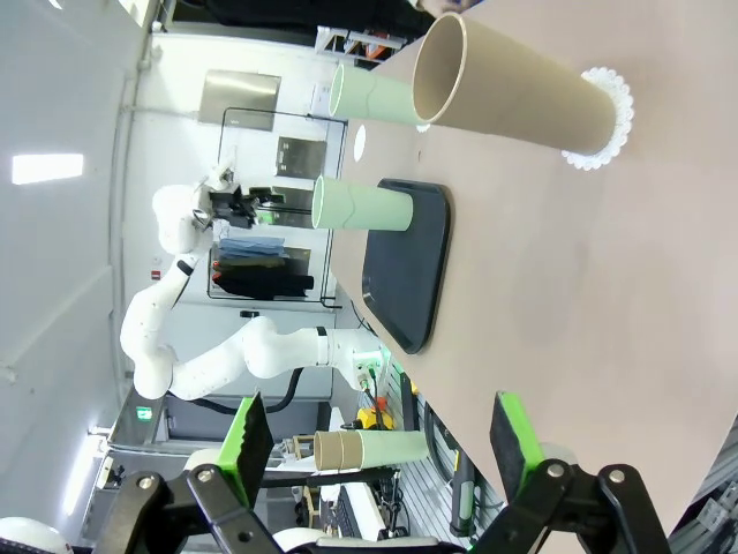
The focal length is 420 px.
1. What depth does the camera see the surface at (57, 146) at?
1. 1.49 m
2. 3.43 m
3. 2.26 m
3
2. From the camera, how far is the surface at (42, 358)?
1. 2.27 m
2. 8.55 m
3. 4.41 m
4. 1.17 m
1
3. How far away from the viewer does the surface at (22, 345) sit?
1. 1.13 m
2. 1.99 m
2
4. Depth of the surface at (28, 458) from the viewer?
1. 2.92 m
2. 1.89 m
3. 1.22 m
2
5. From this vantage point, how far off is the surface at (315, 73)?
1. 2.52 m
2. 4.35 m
2
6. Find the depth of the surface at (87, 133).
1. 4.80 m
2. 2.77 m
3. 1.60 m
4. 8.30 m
2
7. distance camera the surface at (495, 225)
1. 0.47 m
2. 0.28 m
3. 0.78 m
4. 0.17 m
1
